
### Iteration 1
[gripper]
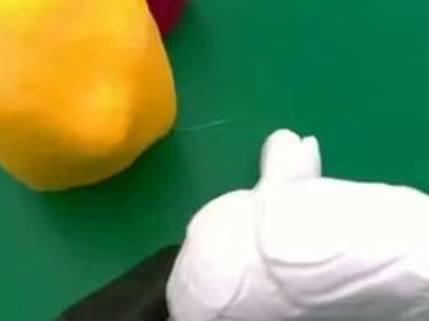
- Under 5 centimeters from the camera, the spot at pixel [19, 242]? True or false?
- false
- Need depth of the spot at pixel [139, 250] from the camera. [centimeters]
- 12.6 centimeters
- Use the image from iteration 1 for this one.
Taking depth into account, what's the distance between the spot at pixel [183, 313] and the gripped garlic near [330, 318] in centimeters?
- 2.0 centimeters
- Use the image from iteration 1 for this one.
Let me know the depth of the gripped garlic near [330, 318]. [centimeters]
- 7.2 centimeters

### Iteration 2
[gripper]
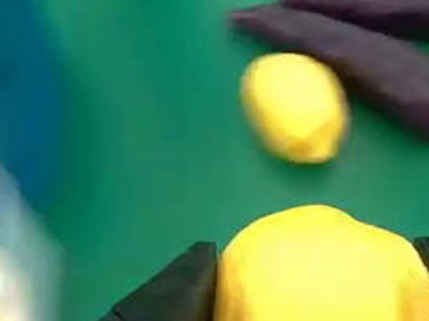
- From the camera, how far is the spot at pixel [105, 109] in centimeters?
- 38.2 centimeters
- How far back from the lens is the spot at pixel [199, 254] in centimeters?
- 9.8 centimeters
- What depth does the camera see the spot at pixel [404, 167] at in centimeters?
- 34.2 centimeters
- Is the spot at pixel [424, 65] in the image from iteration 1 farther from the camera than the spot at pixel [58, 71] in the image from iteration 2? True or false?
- false
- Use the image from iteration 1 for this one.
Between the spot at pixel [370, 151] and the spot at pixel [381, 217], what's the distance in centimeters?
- 6.0 centimeters

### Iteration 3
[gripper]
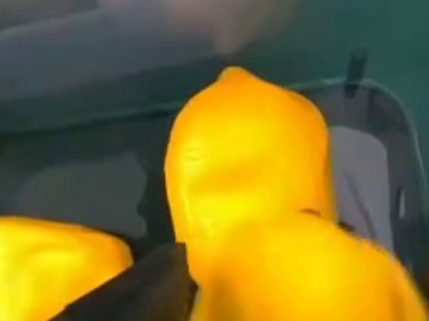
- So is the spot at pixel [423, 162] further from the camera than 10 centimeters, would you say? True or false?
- true

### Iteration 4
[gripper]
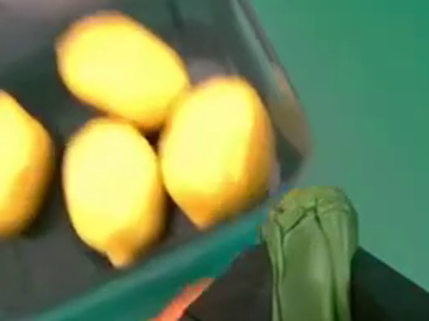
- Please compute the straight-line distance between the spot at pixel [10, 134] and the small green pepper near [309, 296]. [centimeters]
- 23.2 centimeters
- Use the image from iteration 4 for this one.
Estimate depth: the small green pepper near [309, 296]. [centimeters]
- 8.8 centimeters
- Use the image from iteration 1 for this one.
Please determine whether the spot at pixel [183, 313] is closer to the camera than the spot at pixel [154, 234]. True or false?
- true
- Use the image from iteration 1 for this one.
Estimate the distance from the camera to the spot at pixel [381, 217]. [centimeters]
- 7.8 centimeters
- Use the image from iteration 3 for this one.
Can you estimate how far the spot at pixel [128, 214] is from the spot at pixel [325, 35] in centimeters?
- 9.4 centimeters
